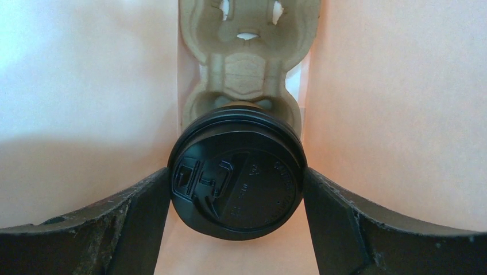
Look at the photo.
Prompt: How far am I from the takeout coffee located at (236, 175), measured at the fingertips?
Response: 13 mm.

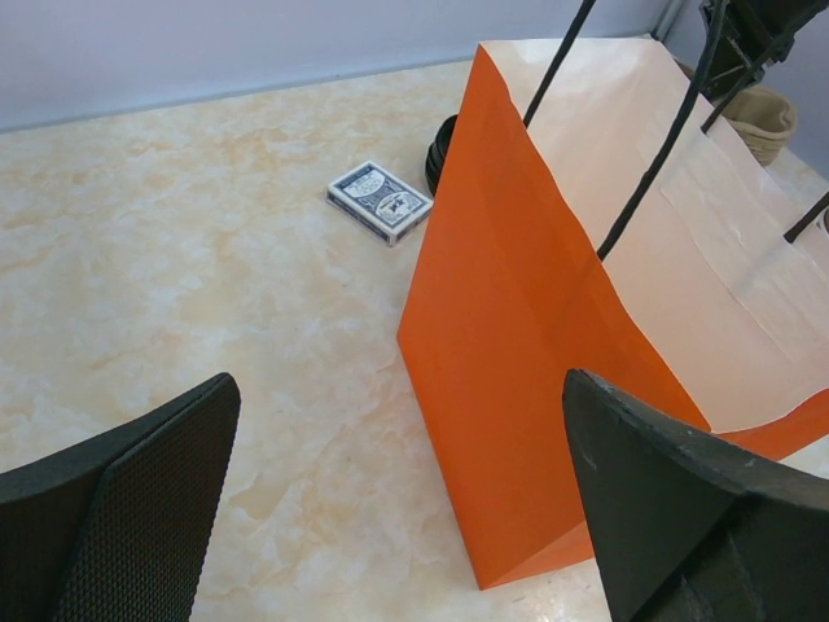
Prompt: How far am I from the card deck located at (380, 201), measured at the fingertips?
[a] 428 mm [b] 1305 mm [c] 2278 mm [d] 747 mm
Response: a

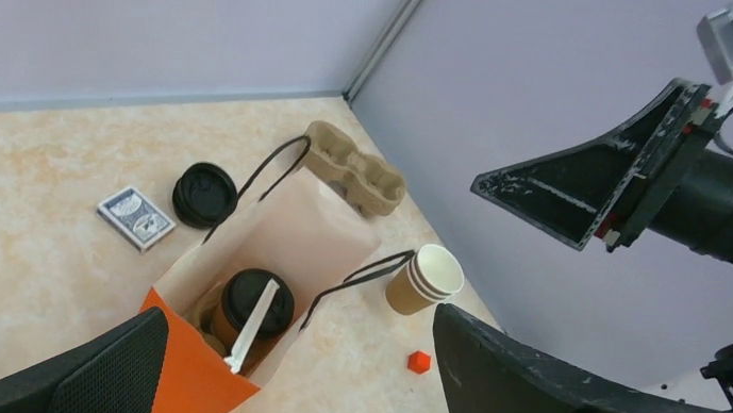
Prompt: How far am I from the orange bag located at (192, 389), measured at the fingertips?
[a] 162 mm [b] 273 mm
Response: b

